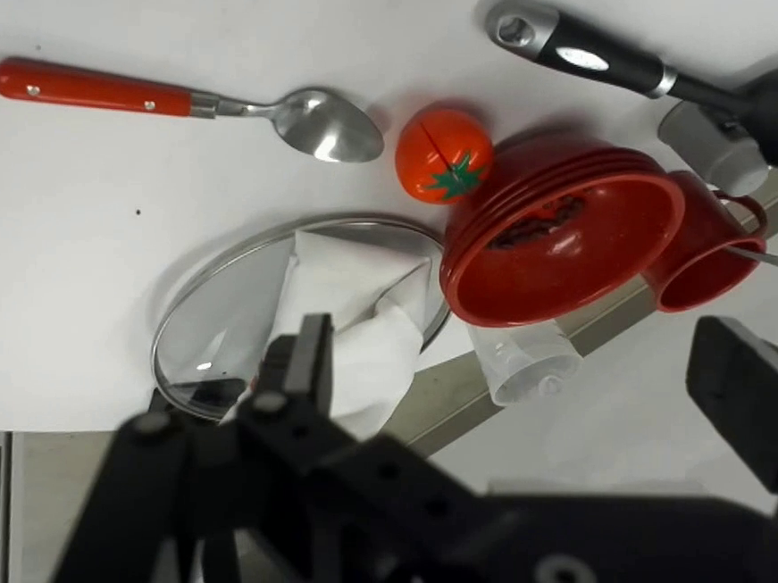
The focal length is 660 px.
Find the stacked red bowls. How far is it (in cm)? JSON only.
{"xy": [591, 262], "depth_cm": 48.4}
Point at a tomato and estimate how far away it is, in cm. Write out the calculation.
Pixel: (442, 159)
Endpoints: (441, 205), (446, 107)
Size in pixels = √((446 - 441)² + (205 - 107)²) = 98 px
Real size ≈ 5.7 cm
Distance from the camera = focal length · real size / size in pixels = 660 · 5.7 / 98 = 38.4 cm
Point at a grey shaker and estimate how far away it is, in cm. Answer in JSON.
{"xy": [715, 149], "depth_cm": 43.2}
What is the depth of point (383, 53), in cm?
35.0
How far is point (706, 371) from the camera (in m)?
0.153
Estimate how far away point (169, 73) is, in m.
0.318
